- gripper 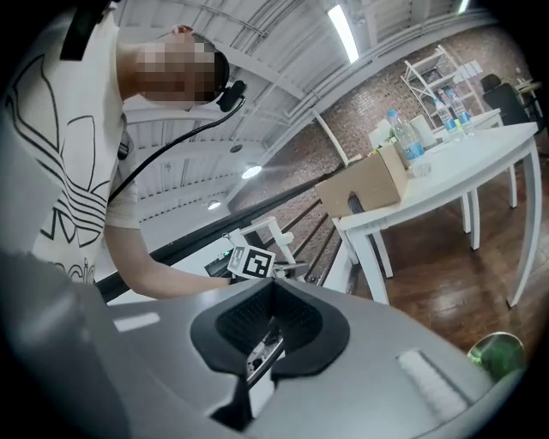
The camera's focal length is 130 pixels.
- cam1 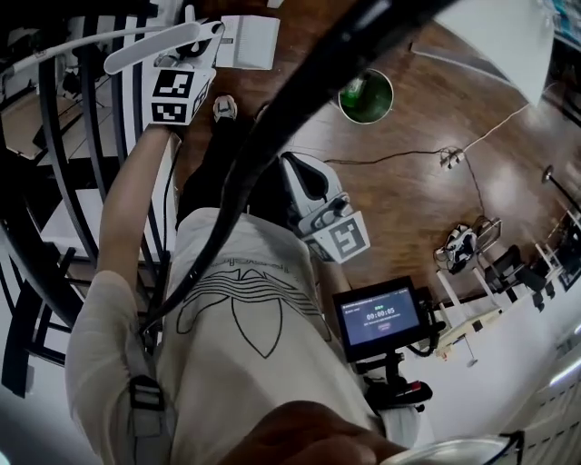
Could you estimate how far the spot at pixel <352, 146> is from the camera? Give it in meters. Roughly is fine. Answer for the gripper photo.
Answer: 2.2 m
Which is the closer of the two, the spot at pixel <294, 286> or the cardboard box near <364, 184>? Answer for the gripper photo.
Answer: the spot at pixel <294, 286>
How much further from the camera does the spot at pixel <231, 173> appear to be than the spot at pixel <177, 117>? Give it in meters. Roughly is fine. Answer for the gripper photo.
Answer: 2.8 m
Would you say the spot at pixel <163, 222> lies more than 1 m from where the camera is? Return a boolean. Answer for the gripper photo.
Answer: true
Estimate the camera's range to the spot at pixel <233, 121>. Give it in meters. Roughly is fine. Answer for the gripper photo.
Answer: 2.1 m
